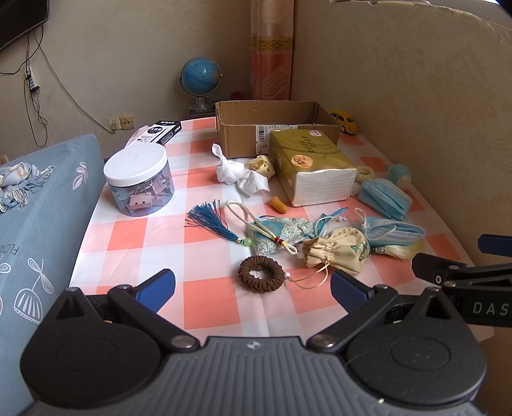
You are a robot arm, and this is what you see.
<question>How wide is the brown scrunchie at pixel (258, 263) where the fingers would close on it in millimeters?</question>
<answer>I'd estimate 48mm.</answer>
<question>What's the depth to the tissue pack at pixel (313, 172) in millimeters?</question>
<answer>It's about 300mm away.</answer>
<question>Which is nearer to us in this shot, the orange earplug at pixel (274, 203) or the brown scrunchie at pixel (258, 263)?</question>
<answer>The brown scrunchie, it seems.</answer>
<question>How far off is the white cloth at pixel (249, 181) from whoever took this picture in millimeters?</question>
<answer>I'd estimate 345mm.</answer>
